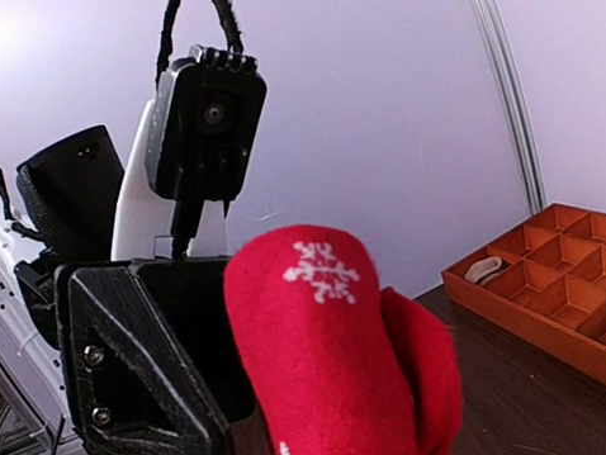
Give the depth of the spot at pixel column 48, row 83 relative to the camera. (Unit: centimeters)
=> 53.2 cm.
How far is the spot at pixel column 572, row 398 from where the picture was taken in centimeters?
=> 36.0 cm.
In this image, is the spot at pixel column 444, row 14 over 28 cm away from the camera? Write 1 for yes and 0 for no.
=> 1
I need to know: is the spot at pixel column 6, row 136 nearer the camera than the spot at pixel column 451, row 1 is? Write 1 for yes and 0 for no.
=> 1
How far does the spot at pixel column 451, row 1 sit from the spot at pixel column 6, row 136 in centimeters?
=> 74.0 cm.
Please identify which of the spot at pixel column 336, row 295 and the spot at pixel column 505, row 137 is nearest the camera.
=> The spot at pixel column 336, row 295.
